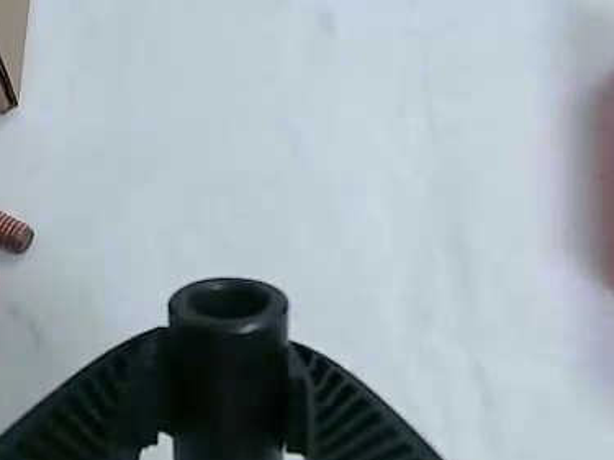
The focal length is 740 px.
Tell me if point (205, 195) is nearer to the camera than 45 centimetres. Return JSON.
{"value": true}
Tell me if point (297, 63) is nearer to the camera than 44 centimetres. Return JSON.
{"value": true}
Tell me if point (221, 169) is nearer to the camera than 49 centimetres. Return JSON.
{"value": true}
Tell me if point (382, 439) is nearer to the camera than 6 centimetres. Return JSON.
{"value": false}
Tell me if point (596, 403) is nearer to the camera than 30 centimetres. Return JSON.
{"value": true}
